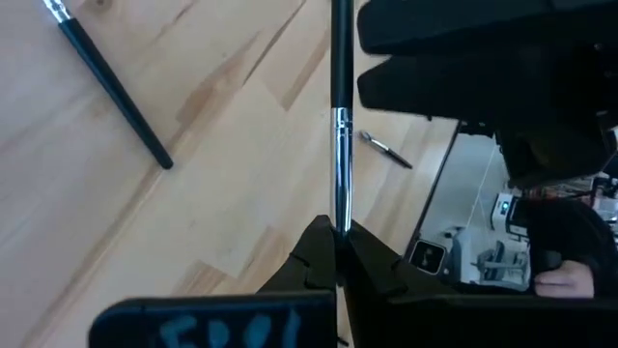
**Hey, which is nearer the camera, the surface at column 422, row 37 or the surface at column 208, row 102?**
The surface at column 422, row 37.

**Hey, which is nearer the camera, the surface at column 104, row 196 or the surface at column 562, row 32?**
The surface at column 562, row 32.

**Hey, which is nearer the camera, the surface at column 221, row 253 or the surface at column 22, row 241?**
The surface at column 22, row 241.

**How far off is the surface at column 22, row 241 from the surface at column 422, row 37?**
18.4 centimeters.

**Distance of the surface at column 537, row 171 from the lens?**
14.5 centimeters.

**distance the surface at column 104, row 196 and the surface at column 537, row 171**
21.7 centimeters.

